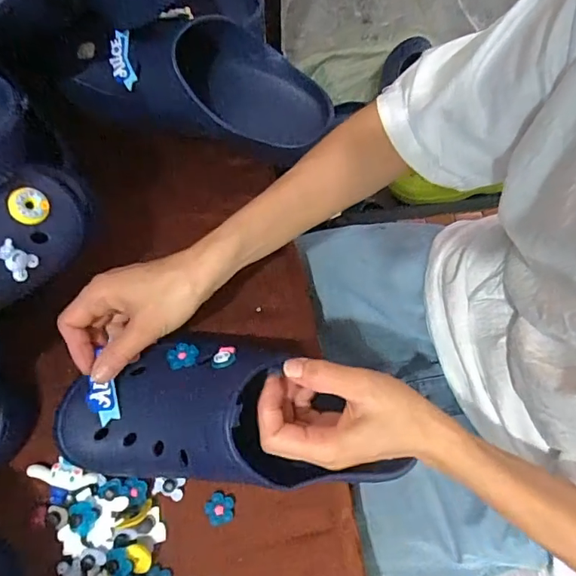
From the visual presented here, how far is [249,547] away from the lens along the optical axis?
38.9cm

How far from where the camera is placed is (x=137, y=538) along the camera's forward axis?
0.38 m

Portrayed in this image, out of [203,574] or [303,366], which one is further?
[203,574]

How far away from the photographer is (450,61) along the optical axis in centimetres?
36.2

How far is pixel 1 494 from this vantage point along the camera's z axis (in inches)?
15.58

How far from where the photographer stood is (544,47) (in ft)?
0.92

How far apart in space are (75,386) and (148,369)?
59 mm

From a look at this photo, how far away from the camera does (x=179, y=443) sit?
0.35m

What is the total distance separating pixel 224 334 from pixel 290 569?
0.20 m

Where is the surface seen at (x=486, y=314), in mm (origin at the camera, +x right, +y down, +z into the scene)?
(193, 25, 456)

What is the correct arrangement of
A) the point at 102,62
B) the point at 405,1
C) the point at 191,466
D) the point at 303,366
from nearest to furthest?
the point at 303,366 → the point at 191,466 → the point at 102,62 → the point at 405,1

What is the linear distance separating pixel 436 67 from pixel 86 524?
1.482ft

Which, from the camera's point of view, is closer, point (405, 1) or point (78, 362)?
point (78, 362)

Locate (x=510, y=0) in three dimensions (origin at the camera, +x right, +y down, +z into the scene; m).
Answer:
(0.691, -0.895, 1.464)

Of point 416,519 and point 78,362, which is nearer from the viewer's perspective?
point 78,362

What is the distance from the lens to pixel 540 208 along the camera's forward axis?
1.094ft

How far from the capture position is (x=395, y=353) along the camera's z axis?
54.7 cm

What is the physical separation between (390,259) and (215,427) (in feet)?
1.00

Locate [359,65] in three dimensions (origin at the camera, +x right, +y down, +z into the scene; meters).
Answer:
(0.158, -0.491, 1.040)

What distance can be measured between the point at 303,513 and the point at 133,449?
0.502 feet

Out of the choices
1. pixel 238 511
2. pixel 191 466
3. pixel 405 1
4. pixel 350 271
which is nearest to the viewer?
pixel 191 466

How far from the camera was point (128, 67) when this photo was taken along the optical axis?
1.474 feet

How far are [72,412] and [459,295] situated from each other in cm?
37.5
